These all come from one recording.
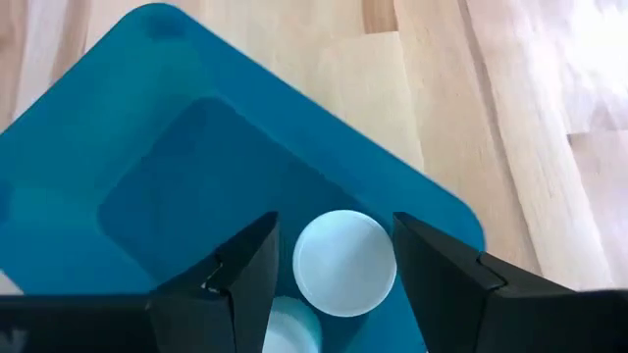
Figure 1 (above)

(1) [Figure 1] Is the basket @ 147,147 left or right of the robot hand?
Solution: Left
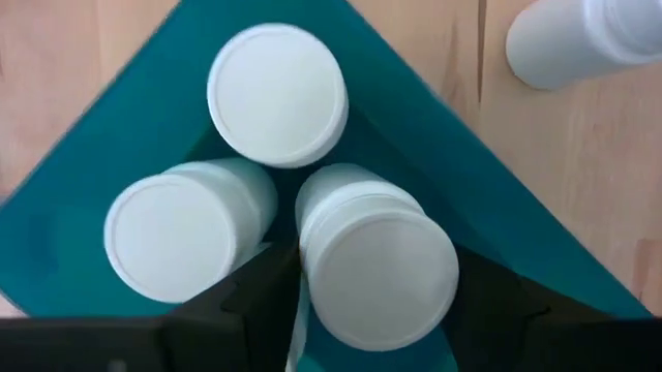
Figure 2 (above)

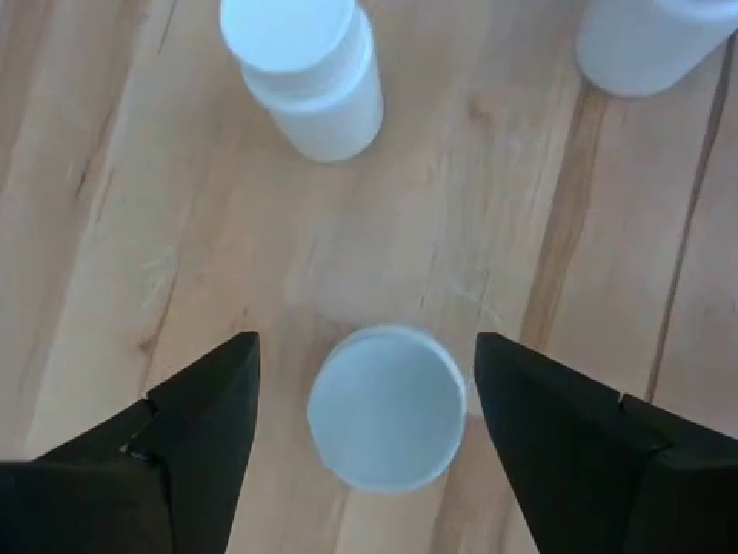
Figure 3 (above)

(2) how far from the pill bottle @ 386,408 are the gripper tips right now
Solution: Approximately 11mm
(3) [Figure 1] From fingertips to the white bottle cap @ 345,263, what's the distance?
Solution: Approximately 22mm
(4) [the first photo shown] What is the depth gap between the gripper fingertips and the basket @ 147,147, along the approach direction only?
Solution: Approximately 97mm
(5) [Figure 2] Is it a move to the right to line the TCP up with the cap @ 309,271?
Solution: No
